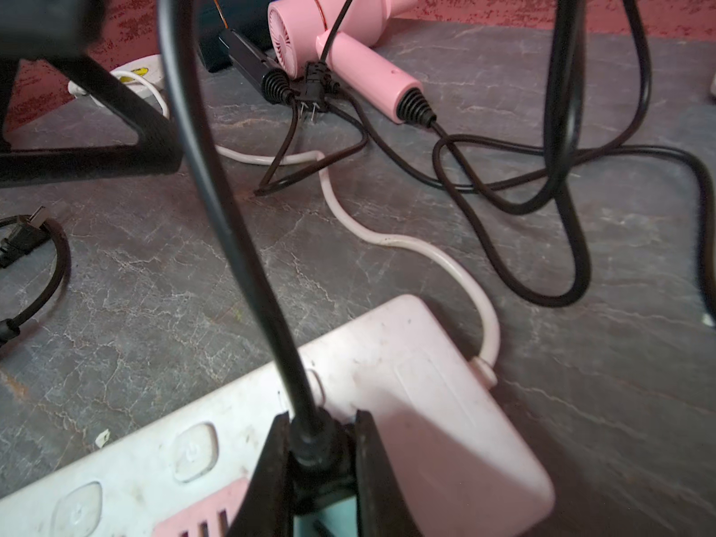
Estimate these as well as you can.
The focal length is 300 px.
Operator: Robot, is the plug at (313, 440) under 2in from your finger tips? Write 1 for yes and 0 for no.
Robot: 1
